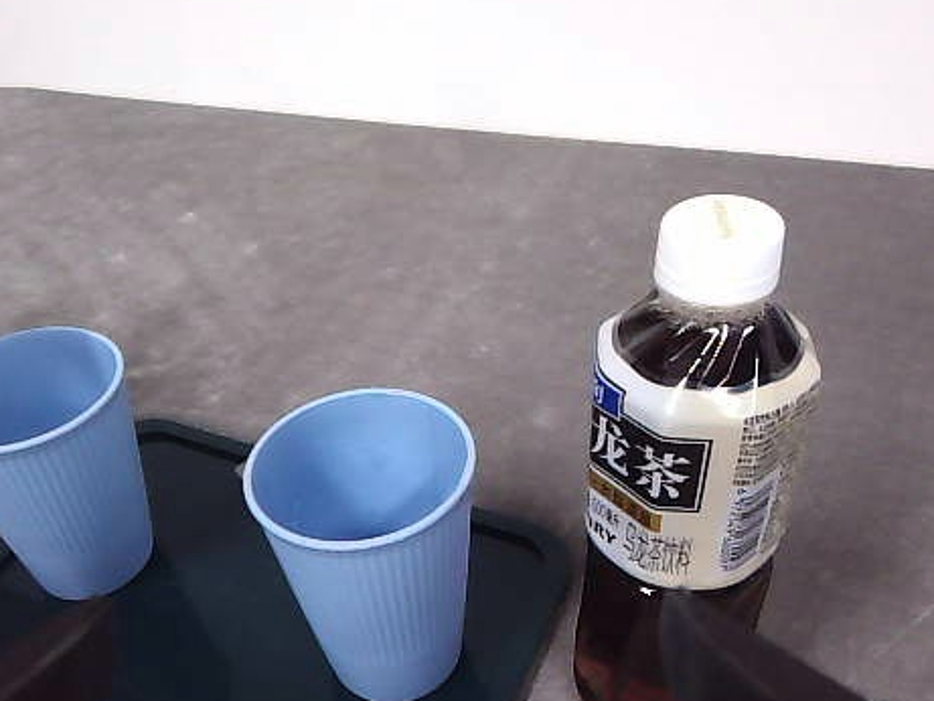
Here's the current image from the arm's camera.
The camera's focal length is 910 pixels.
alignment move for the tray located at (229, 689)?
6.6 cm to the left, 17.5 cm down
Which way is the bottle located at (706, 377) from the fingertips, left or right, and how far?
8.1 cm to the right
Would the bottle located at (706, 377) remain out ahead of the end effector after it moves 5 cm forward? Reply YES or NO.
YES
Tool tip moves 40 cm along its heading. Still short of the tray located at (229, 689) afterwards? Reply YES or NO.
NO
